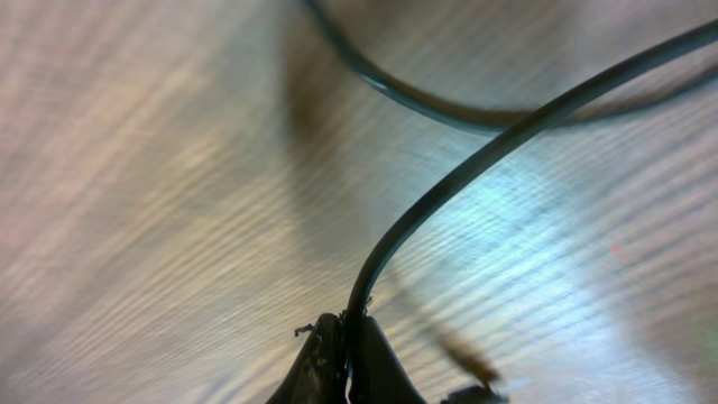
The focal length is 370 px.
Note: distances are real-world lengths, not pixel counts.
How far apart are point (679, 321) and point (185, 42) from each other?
0.724 feet

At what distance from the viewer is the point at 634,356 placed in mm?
170

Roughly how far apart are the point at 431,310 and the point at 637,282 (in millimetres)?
84

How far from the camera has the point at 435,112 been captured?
0.382 ft

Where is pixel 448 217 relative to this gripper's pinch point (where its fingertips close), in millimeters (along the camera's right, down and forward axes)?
(35, -28, 43)

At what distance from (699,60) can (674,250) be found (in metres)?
0.072

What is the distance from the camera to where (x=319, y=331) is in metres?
0.080

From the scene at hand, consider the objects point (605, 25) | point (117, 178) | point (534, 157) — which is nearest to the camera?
point (605, 25)

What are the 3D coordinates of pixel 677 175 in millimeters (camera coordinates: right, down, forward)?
(107, -8, 120)

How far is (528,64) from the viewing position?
0.347ft

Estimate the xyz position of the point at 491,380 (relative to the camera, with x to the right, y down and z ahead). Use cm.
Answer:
(7.2, 9.5, 19.1)

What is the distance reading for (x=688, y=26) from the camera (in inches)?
3.81

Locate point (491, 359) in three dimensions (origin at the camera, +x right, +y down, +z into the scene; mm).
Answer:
(68, 80, 182)

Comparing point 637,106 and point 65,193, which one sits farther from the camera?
point 65,193

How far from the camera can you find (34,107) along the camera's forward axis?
130mm

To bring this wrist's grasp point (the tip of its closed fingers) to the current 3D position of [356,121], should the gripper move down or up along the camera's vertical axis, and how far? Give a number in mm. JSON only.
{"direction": "up", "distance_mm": 61}

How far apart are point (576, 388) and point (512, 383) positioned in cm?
3.2

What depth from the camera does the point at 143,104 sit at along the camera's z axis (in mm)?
125

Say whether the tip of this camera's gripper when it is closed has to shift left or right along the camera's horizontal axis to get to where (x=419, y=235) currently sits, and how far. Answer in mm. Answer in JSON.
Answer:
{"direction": "right", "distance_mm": 25}

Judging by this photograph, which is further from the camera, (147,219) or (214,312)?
(214,312)

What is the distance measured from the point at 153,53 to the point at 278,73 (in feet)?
0.134

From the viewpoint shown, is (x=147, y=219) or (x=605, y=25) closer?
(x=605, y=25)

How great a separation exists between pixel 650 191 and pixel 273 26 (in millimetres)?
135

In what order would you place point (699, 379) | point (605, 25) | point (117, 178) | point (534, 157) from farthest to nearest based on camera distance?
point (699, 379), point (117, 178), point (534, 157), point (605, 25)

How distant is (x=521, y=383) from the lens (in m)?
0.189

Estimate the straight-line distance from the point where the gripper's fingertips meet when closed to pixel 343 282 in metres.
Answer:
0.068

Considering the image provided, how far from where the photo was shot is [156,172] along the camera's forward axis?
14.0 centimetres
